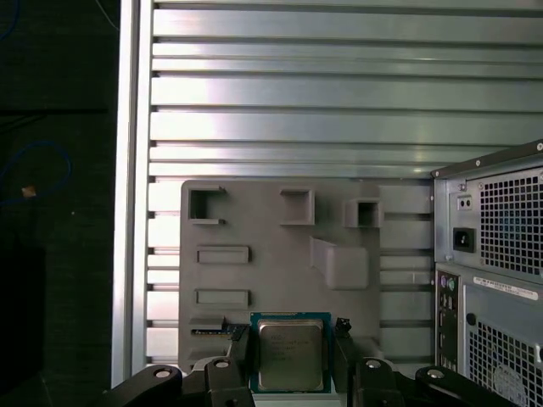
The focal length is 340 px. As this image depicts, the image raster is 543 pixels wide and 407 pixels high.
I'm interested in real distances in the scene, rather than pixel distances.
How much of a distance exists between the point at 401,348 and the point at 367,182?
0.622 ft

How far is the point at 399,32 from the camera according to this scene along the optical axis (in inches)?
15.10

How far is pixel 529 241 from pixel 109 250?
1.25m

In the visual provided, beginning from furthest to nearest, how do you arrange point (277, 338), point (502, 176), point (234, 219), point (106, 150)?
point (106, 150) → point (234, 219) → point (502, 176) → point (277, 338)

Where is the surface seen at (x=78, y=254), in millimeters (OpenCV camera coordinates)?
(-700, 170, 1217)

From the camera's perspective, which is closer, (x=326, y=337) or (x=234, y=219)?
(x=326, y=337)

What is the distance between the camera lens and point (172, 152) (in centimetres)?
37.8

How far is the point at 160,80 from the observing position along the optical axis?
380 mm

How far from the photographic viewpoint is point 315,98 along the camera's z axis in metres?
0.38

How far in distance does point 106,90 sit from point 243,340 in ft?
4.42

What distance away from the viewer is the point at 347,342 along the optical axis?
0.452ft

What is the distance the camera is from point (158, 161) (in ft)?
1.24

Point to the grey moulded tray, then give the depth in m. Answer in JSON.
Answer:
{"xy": [272, 253], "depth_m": 0.366}

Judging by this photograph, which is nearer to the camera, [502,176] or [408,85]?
[502,176]

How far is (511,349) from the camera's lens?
25.3 centimetres

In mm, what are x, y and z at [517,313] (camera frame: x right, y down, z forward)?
(183, 78, 245)

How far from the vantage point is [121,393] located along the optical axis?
0.300 ft

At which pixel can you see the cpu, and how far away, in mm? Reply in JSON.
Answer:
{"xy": [290, 355], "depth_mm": 150}

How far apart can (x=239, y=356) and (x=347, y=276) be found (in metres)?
0.12
